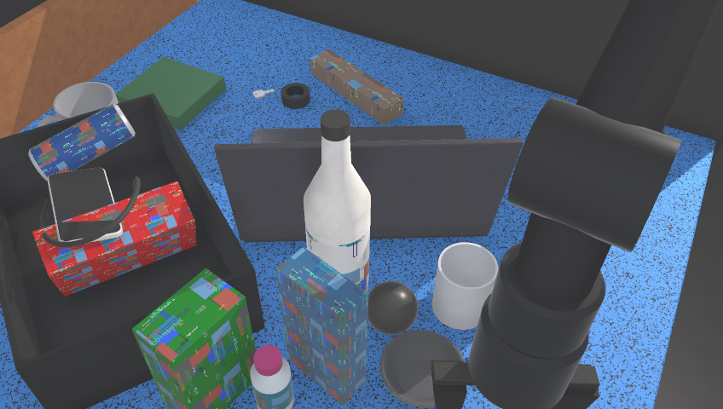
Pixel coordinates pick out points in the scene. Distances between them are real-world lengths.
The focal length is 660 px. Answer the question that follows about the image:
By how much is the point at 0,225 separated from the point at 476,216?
0.642m

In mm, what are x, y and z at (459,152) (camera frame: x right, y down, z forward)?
(114, -61, 769)

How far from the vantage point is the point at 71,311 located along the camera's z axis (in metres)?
0.853

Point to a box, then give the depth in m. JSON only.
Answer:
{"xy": [324, 324], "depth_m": 0.675}

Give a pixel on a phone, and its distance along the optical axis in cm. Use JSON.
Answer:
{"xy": [78, 201], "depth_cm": 84.6}

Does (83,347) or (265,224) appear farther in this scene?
(265,224)

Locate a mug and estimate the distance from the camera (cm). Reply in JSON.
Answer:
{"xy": [466, 273], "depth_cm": 87.0}

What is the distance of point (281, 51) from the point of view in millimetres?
1272

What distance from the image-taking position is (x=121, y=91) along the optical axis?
3.715ft

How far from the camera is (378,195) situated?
0.845 meters

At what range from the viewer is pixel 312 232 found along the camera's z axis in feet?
2.441

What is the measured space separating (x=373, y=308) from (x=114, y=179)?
19.01 inches

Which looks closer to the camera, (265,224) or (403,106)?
(265,224)

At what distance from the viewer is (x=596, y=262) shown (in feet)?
1.024

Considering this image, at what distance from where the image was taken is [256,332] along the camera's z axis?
837mm

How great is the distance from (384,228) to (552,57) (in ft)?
1.554

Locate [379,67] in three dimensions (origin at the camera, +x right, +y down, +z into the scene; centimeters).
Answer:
(3.4, -25.6, 123.9)

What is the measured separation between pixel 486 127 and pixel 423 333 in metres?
0.450

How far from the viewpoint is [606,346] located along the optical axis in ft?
2.719

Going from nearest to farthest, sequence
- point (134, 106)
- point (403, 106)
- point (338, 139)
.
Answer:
point (338, 139)
point (134, 106)
point (403, 106)
